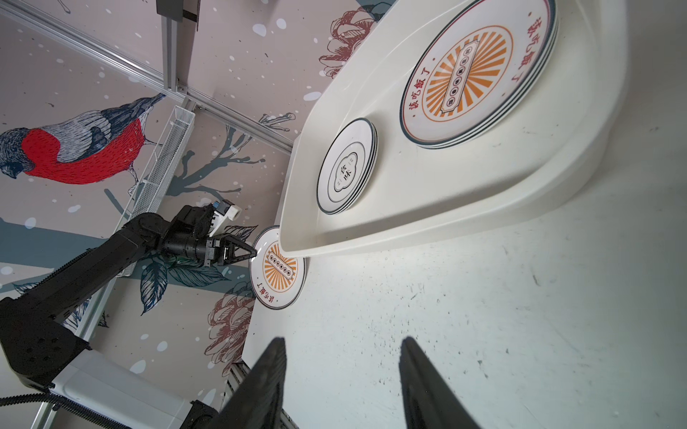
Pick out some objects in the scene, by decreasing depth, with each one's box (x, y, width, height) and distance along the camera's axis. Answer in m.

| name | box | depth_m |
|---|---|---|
| small white plate | [249, 225, 57, 85] | 0.573 |
| small white plate | [316, 118, 60, 96] | 0.472 |
| small white plate | [400, 0, 157, 148] | 0.275 |
| white plastic tub | [281, 0, 347, 257] | 0.212 |

